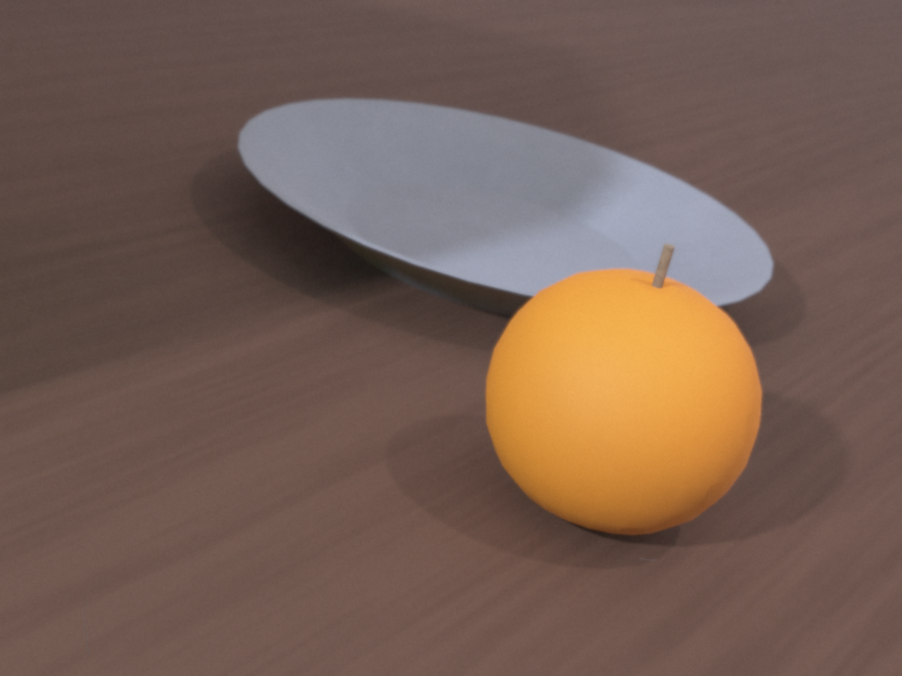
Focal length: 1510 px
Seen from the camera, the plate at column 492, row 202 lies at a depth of 55.9 centimeters.
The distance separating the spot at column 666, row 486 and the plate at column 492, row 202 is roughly 24.2 centimeters.
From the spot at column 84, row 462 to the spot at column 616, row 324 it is 12.2 centimeters.
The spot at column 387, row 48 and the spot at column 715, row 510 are 42.9 centimeters apart.
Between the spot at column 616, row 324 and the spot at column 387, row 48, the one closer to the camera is the spot at column 616, row 324.
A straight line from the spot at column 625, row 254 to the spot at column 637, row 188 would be 4.4 centimeters long.
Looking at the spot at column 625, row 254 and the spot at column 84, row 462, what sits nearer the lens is the spot at column 84, row 462.
